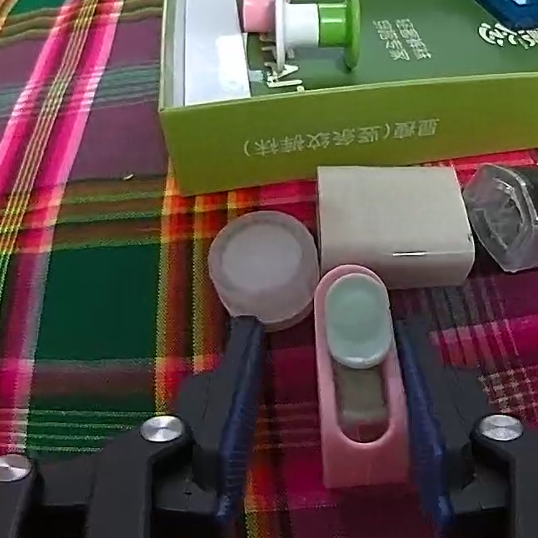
Input: Does the translucent round lid have a width below 0.06 metres?
Output: Yes
Input: Pretend the robot grabs the pink oblong case at (357, 372) and brings it to the translucent round lid. Does the gripper carry it left or right in the frame?
Output: left
Input: is the pink oblong case at (357, 372) farther from the camera than the green cardboard tray at (410, 127) or closer? one word please
Output: closer
Input: To get the pink oblong case at (357, 372) onto the green cardboard tray at (410, 127), is the required image direction down or up?
Output: up
Input: In the picture, would the translucent round lid be moved right or left to get to the green cardboard tray at (410, 127)?
Output: right
Input: To put the translucent round lid at the pink oblong case at (357, 372), which way in the frame must it move? Answer with up or down.
Output: down
